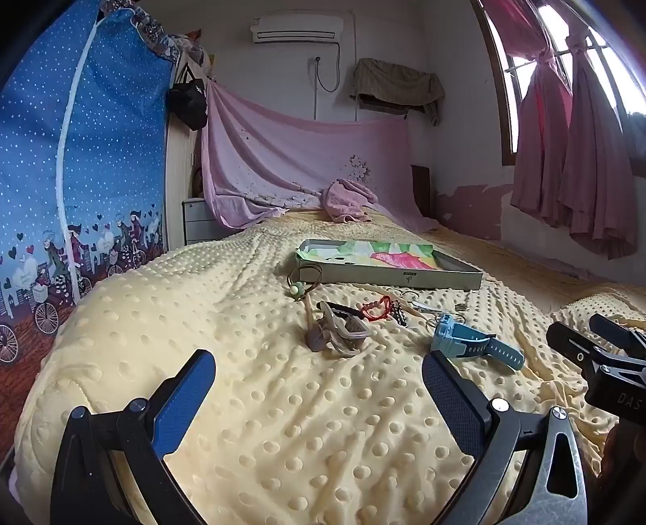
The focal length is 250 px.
Question: Can you tell how far the beige watch near [343, 335] is from the camera?
Answer: I'd estimate 23.0 cm.

Question: Is the green bead near [301, 287] set back farther from the camera than the crumpled pink cloth near [347, 200]?
Answer: no

Question: Which is farther away in this picture, the yellow dotted blanket near [283, 404] or the pink drape near [291, 162]?
Answer: The pink drape is further away.

